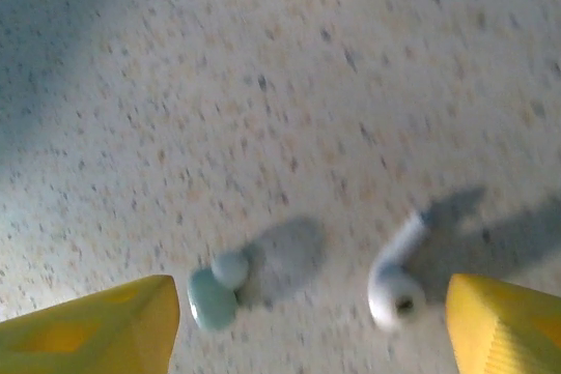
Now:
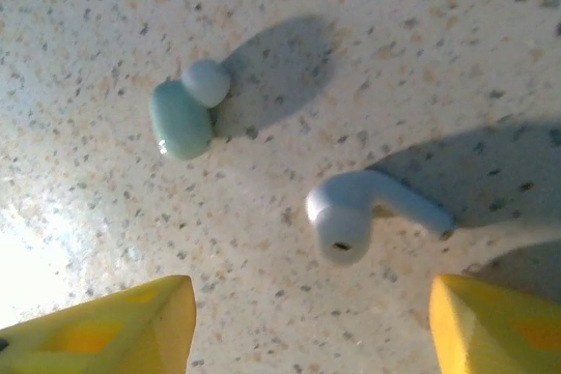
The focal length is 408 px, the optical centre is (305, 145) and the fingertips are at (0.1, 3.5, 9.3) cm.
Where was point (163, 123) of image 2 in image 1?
[198, 301]
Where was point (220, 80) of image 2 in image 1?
[241, 267]
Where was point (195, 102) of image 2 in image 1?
[223, 287]
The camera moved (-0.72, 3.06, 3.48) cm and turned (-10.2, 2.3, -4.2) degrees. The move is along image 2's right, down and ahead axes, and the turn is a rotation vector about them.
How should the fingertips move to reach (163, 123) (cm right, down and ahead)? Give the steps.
Match in image 1: (198, 301)
Lens distortion: small
Corrected for the turn = (198, 301) rotated by (10.2, -2.3, 4.2) degrees = (178, 215)
Parallax in y = 215 − 123 = 92 px
Pixels from centre = 215 − 145 = 70 px
Depth = (focal length × move down − pixels from centre × move ahead) / parallax = (408 × 3.06 − 70 × 3.48) / 92 = (1248.48 − 243.6) / 92 = 1004.88 / 92 = 10.9 cm
Right of the camera = (x − centre x) × depth / focal length = (163 − 305) × 10.9 / 408 = -3.8 cm
Down from the camera = (y − centre y) × depth / focal length = (123 − 145) × 10.9 / 408 = -0.6 cm
Offset = (right, down, depth) − fingertips = (-3.8, -0.6, 10.9) − (0.1, 3.5, 9.3) = (-3.9, -4.1, 1.6) cm
Would closing now pinch that exact spot? no
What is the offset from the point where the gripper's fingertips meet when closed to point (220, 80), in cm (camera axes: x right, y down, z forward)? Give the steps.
Match in image 1: (241, 267)
Lens distortion: small
Corrected for the turn = (241, 267) rotated by (10.2, -2.3, 4.2) degrees = (221, 186)
Parallax in y = 186 − 80 = 106 px
Pixels from centre = 186 − 145 = 41 px
Depth = (focal length × move down − pixels from centre × move ahead) / parallax = (408 × 3.06 − 41 × 3.48) / 106 = (1248.48 − 142.68) / 106 = 1105.8 / 106 = 10.4 cm
Right of the camera = (x − centre x) × depth / focal length = (220 − 305) × 10.4 / 408 = -2.2 cm
Down from the camera = (y − centre y) × depth / focal length = (80 − 145) × 10.4 / 408 = -1.7 cm
Offset = (right, down, depth) − fingertips = (-2.2, -1.7, 10.4) − (0.1, 3.5, 9.3) = (-2.3, -5.2, 1.1) cm
Would closing now pinch that exact spot? no
